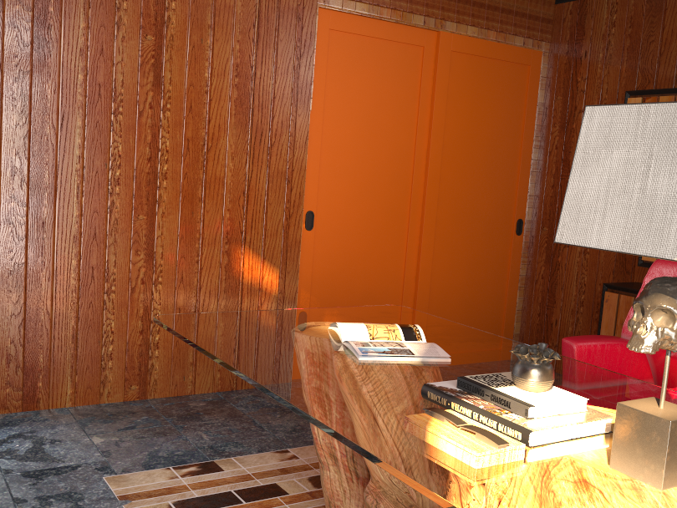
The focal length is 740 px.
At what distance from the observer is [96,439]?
3122 mm

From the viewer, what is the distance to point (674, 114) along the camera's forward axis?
1318mm

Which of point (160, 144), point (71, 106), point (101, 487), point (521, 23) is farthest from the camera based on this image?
point (521, 23)

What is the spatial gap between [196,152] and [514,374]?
2292 mm

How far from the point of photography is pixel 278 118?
388 centimetres

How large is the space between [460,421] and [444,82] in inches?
125

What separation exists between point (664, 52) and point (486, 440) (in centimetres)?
343

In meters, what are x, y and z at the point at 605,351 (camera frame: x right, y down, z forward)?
(0.98, 0.36, 2.78)

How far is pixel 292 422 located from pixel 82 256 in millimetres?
1263

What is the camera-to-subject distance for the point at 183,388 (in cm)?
379

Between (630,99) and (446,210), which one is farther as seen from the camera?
(446,210)

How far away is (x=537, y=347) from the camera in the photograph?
6.07ft

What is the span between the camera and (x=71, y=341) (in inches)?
136

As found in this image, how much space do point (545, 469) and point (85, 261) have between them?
253 centimetres

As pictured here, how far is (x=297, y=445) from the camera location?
3.24 m

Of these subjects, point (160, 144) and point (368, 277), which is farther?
point (368, 277)

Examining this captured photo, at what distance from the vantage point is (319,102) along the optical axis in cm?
406

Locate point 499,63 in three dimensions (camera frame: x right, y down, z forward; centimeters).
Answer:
(101, -120, 470)

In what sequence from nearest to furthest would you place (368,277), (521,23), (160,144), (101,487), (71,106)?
(101,487) < (71,106) < (160,144) < (368,277) < (521,23)

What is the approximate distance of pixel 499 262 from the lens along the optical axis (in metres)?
4.93

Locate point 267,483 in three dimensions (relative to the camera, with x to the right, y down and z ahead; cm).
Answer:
(-27, 88, 283)

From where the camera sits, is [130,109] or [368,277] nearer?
[130,109]

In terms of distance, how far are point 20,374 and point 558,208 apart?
3347 millimetres
